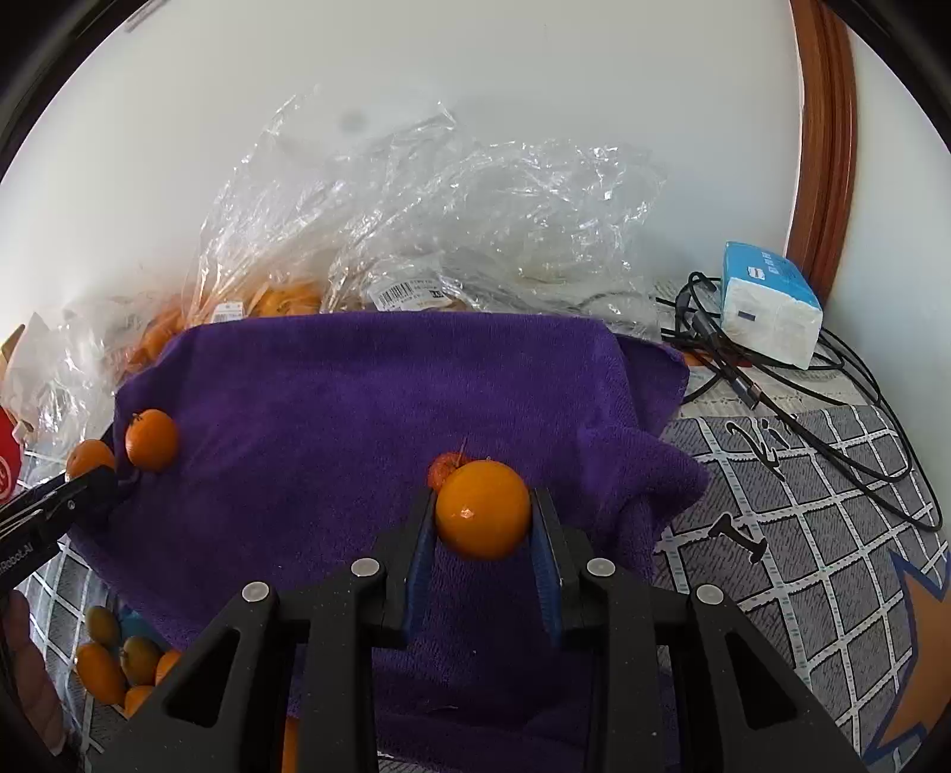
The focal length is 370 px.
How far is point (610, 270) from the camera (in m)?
0.27
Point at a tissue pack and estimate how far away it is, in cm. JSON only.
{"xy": [771, 310], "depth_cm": 20.7}
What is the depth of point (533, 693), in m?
0.10
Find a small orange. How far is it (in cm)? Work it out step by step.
Pixel: (483, 508)
Opposite edges: (435, 505), (530, 513)
Size in the image = √((530 - 435)² + (513 - 505)²) = 95 px
True size ≈ 2.8 cm
Distance from the camera = focal length × true size / size in the image = 370 × 2.8 / 95 = 10.9 cm
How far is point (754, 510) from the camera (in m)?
0.14
